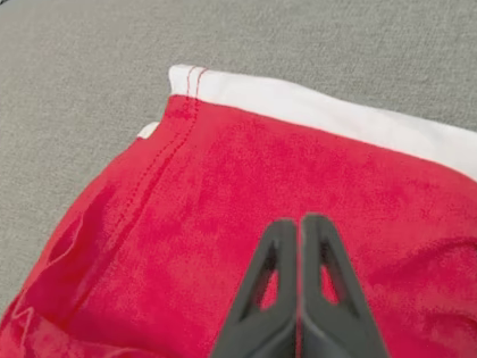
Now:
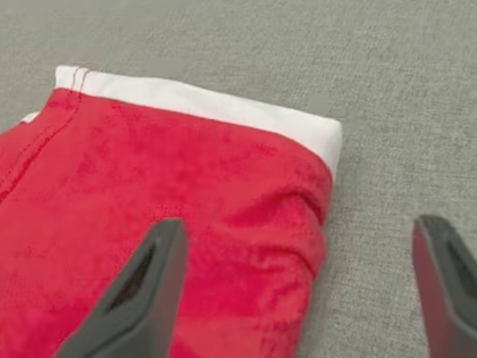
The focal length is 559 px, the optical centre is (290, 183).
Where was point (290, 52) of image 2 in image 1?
[425, 27]
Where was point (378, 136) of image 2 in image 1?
out of view
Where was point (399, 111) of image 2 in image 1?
out of view
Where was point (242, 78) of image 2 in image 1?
[369, 66]
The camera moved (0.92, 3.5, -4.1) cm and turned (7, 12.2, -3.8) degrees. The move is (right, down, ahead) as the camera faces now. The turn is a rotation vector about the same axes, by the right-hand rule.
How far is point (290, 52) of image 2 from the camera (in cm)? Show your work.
In image 1: (425, 27)
Lens distortion: small
Without the rotation = (425, 27) rotated by (-7, -12.2, 3.8) degrees = (309, 107)
Disparity in y = 107 − 52 = 55 px
Pixels from centre = 107 − 183 = -76 px
Depth = (focal length × move down − pixels from centre × move ahead) / disparity = (559 × 3.5 − (-76) × (-4.1)) / 55 = (1956.5 − 311.6) / 55 = 1644.9 / 55 = 29.9 cm
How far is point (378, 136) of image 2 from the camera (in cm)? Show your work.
In image 1: out of view, so can't triangulate
Estimated depth ≈ 24.8 cm
